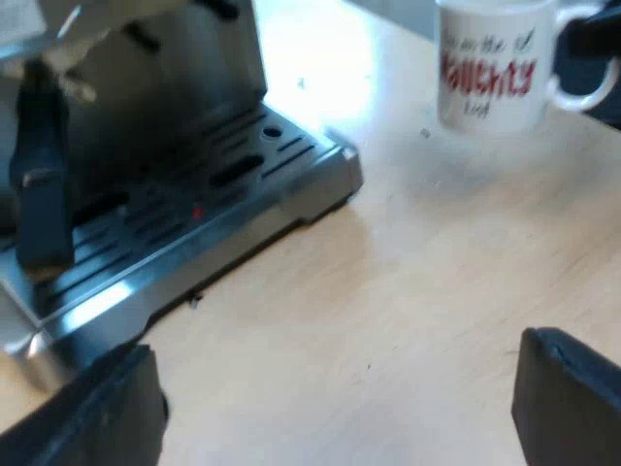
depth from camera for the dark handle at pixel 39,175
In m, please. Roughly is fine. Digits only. 0.27
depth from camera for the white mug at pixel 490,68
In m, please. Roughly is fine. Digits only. 0.39
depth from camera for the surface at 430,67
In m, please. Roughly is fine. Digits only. 0.72
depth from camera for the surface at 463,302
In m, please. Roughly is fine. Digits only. 0.48
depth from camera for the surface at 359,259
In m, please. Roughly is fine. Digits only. 0.50
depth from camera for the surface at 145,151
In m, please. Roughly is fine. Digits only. 0.49
